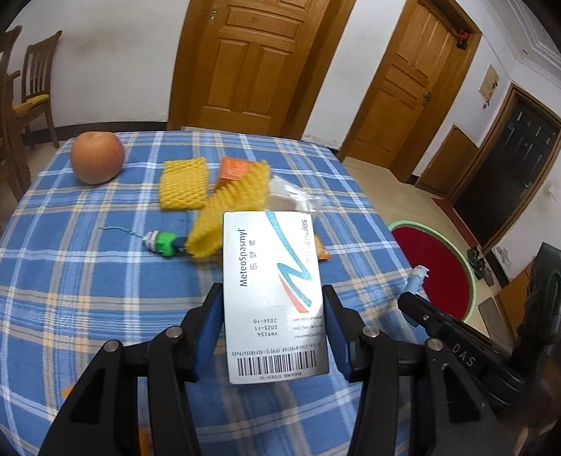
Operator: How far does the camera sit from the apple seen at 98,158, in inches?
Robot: Maybe 7.2 in.
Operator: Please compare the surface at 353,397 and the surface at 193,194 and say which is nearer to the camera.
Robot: That's the surface at 353,397.
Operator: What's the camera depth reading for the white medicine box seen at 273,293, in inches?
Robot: The white medicine box seen at 273,293 sits about 4.1 in away.
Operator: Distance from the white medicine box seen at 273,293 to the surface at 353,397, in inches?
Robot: Roughly 5.2 in in a straight line.
